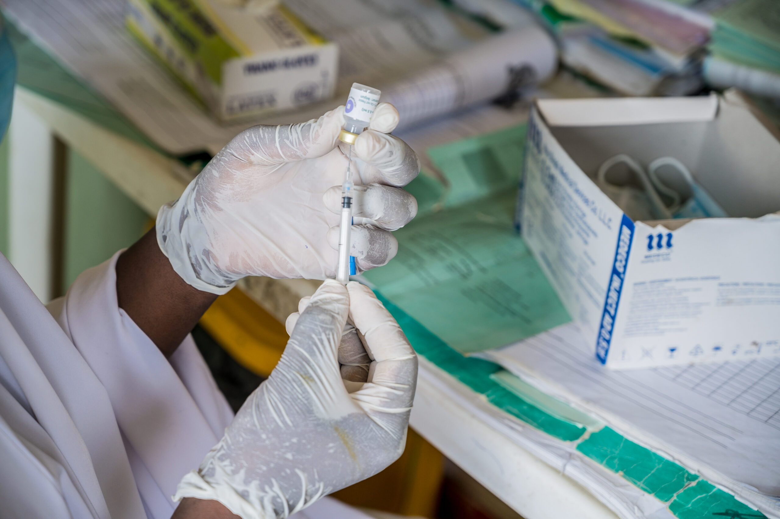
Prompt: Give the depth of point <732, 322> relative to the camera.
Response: About 63.1 centimeters.

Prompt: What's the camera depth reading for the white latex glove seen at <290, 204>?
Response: About 58.9 centimeters.

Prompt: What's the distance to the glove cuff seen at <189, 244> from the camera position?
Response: About 59.2 centimeters.

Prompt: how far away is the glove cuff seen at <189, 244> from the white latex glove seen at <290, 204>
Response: About 7.2 centimeters.

